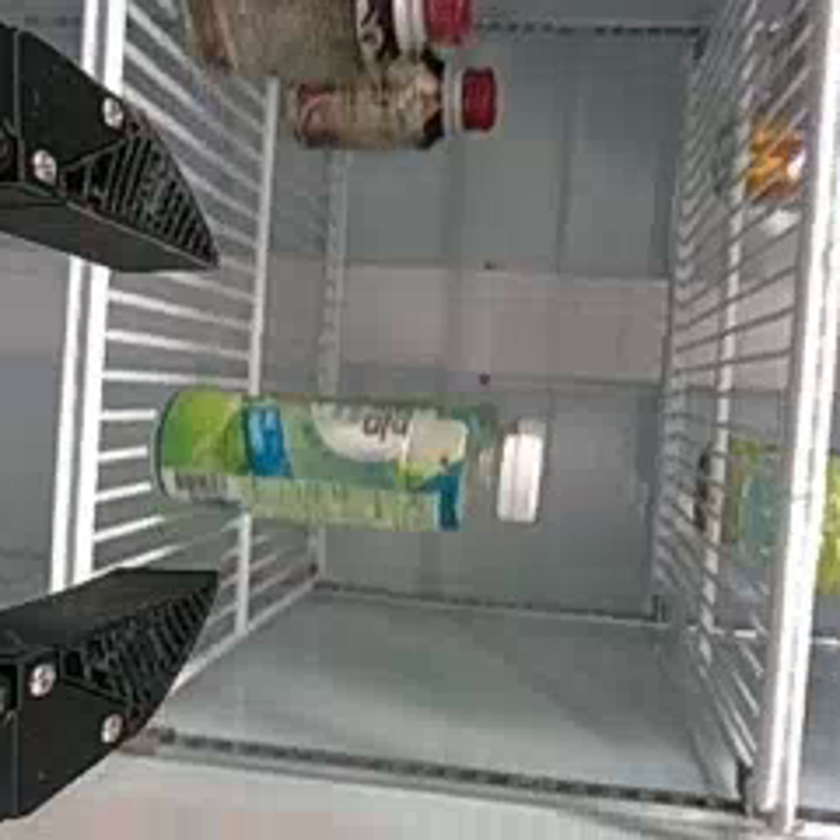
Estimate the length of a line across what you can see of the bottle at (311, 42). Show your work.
True size ≈ 12.4 cm
Edges: (194, 42), (460, 42)
Size in the image = 460 − 194 = 266 px
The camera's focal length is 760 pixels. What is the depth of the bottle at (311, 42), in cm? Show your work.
Distance from the camera = focal length × true size ÷ size in the image = 760 × 12.4 ÷ 266 = 35.4 cm
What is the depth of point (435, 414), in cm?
35.5
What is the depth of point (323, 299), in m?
0.63
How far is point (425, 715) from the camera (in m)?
0.40
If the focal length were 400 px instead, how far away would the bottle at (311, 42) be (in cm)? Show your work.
Distance from the camera = focal length × true size ÷ size in the image = 400 × 12.4 ÷ 266 = 18.6 cm
